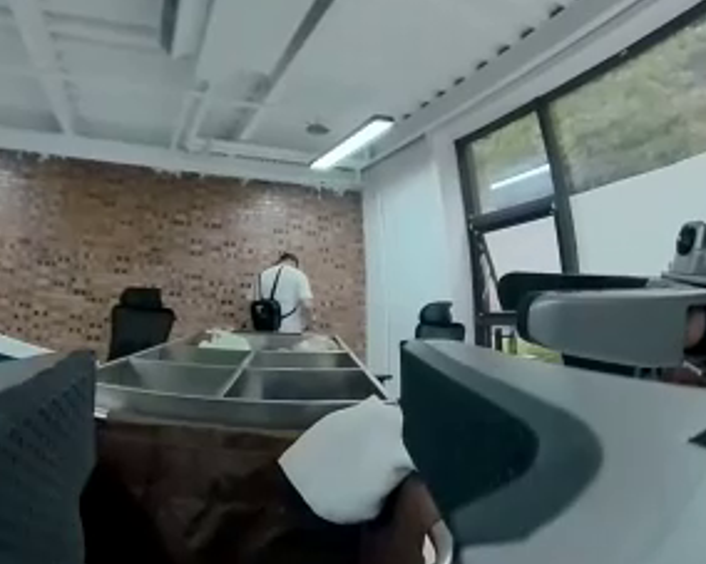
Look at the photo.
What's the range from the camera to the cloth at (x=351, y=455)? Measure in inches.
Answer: Maybe 15.7 inches.
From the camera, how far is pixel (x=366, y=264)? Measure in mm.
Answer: Roughly 4819 millimeters.
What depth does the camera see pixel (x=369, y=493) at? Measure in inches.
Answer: The depth is 14.2 inches.
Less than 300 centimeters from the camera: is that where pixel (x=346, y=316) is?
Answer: No.
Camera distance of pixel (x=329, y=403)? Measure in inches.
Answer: Depth: 20.0 inches.
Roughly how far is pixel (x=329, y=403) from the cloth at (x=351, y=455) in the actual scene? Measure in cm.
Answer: Just about 11.6 centimeters.
